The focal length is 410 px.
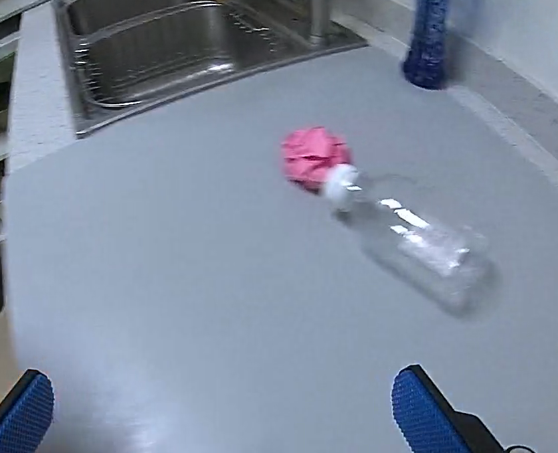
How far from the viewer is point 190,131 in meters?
0.406

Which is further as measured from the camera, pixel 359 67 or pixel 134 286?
pixel 359 67

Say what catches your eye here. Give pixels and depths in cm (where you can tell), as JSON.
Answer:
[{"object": "clear plastic bottle", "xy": [416, 242]}, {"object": "crumpled pink wad", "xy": [315, 156], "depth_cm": 32.3}, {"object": "blue vase", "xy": [432, 17], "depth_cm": 38.5}]

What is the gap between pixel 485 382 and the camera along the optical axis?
235mm

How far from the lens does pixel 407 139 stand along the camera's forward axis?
1.273ft

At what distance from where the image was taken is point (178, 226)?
326 millimetres

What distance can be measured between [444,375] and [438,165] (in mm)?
202

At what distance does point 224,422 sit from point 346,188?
17.8cm

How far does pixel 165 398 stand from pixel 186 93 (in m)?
0.343

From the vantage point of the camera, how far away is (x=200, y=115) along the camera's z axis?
42.5cm

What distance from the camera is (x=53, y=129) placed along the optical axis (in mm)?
435

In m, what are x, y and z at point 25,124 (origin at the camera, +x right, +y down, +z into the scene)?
(-0.326, -0.142, 0.451)

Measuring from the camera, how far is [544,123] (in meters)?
0.365

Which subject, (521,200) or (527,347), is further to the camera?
(521,200)

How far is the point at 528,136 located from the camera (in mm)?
391

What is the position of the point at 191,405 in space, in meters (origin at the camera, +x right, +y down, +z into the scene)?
(-0.053, 0.112, 0.233)

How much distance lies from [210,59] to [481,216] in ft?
1.983

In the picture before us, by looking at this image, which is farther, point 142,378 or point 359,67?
point 359,67
